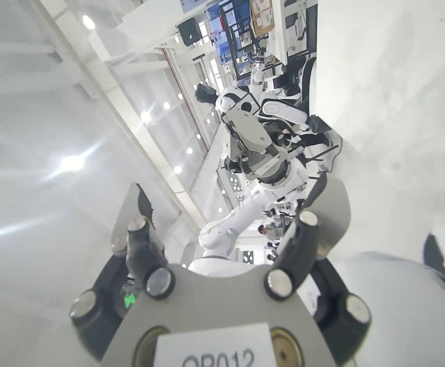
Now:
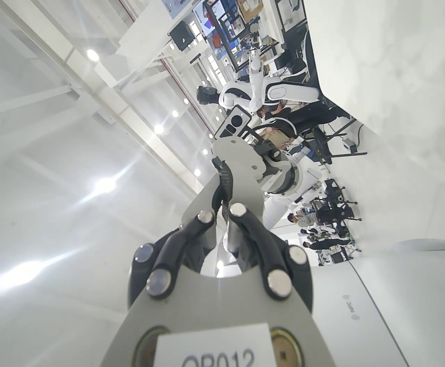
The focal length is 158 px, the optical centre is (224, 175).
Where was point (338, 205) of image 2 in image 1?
hidden
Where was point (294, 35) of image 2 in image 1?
[294, 62]
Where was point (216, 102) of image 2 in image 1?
[213, 103]
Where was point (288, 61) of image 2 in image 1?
[285, 83]
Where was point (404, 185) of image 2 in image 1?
[362, 212]
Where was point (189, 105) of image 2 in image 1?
[182, 101]
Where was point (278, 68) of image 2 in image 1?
[275, 87]
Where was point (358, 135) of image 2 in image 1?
[332, 163]
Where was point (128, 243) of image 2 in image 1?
[85, 232]
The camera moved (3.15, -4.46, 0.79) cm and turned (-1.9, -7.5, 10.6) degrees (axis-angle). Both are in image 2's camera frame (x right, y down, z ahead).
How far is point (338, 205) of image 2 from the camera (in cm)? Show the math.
Same point in image 1: hidden, so can't triangulate
Estimated depth: about 348.6 cm
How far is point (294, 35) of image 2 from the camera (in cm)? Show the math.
Same point in image 1: (294, 62)
Lens distortion: small
With the camera's turn undone = (294, 62) rotated by (1.9, 7.5, -10.6) degrees = (297, 32)
Parallax in x = 297 - 294 = 3 px, too small to triangulate
Estimated depth: about 200.1 cm
